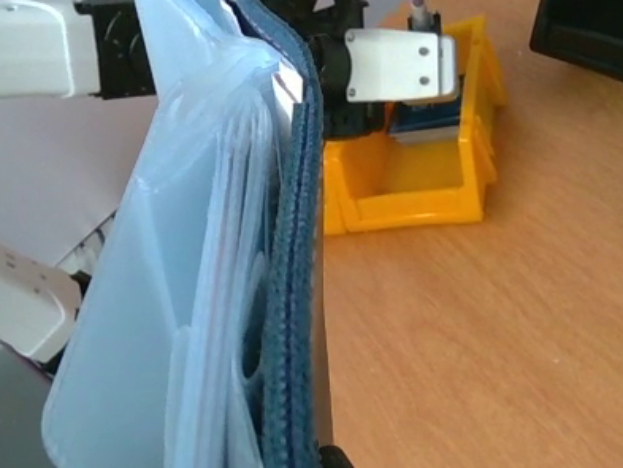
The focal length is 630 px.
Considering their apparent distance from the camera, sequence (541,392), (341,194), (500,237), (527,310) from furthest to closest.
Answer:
1. (341,194)
2. (500,237)
3. (527,310)
4. (541,392)

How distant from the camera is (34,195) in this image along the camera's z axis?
0.750m

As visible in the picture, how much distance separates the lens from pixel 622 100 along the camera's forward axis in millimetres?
528

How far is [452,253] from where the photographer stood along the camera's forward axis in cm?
52.4

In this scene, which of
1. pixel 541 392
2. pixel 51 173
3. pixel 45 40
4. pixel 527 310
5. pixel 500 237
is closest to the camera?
pixel 45 40

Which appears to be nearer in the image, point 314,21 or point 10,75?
point 10,75

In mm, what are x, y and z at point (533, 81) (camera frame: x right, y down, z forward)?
(200, -138, 587)

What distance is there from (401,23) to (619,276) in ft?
1.356

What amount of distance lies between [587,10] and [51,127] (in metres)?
0.571

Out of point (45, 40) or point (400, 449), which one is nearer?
point (45, 40)

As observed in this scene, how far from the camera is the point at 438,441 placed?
44.0 centimetres

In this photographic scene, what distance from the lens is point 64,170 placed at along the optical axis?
0.752m

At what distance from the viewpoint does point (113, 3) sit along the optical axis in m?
0.349

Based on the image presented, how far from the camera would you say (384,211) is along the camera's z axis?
541 millimetres

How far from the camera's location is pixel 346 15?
1.470 ft

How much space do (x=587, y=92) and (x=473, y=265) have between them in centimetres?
18.3

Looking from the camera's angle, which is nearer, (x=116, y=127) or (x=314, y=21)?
(x=314, y=21)

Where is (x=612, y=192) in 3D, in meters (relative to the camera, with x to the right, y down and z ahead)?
(0.225, -0.030, 0.485)

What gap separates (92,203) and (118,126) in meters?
0.112

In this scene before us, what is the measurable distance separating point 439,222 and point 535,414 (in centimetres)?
18.0

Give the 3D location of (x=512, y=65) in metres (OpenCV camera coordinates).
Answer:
(0.189, -0.159, 0.611)

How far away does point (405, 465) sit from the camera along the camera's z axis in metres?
0.442

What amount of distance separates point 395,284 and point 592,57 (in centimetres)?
24.2
